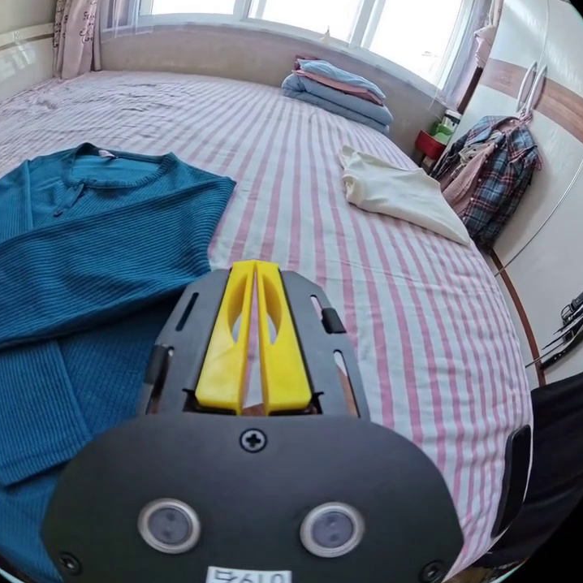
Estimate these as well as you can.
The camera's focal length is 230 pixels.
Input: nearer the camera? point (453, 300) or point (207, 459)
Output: That would be point (207, 459).
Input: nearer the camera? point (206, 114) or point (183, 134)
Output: That would be point (183, 134).
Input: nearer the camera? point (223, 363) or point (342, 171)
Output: That would be point (223, 363).
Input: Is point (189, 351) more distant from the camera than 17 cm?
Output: Nope.
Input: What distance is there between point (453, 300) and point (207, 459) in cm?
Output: About 48.3 cm.
